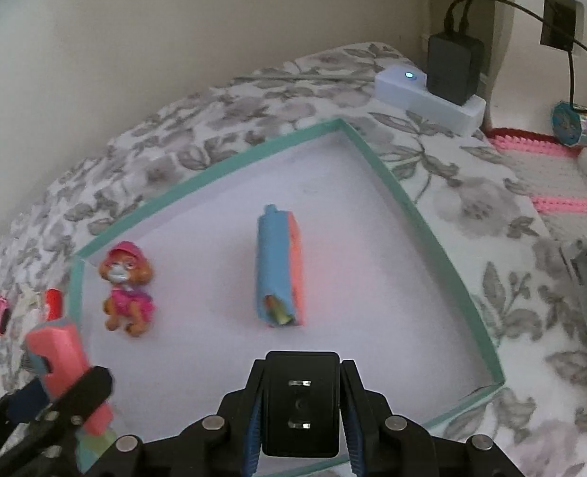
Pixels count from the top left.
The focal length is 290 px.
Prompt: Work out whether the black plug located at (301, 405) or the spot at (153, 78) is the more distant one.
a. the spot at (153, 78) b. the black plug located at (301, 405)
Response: a. the spot at (153, 78)

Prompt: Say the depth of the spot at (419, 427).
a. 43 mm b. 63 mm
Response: b. 63 mm

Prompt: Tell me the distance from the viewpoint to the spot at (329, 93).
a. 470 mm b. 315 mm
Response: b. 315 mm

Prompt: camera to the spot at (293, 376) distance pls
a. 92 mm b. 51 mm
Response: a. 92 mm

